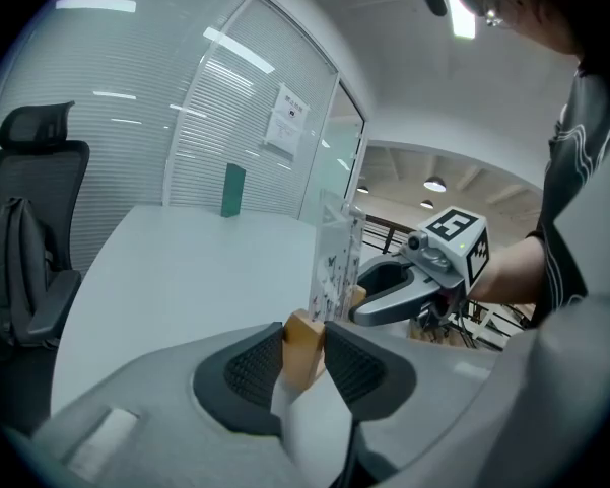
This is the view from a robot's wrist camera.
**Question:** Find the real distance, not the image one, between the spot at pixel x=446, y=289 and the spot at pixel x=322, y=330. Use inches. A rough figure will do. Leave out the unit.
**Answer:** 5

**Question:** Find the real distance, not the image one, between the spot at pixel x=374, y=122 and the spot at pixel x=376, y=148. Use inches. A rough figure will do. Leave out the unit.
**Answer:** 95

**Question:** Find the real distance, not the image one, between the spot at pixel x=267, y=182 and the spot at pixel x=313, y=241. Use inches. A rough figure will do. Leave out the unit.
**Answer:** 27

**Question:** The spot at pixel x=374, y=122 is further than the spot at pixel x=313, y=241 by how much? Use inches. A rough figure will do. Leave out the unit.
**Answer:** 46

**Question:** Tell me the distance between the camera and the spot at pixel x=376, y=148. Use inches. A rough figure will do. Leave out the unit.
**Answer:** 150

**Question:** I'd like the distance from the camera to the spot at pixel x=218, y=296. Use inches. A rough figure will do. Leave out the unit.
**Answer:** 8

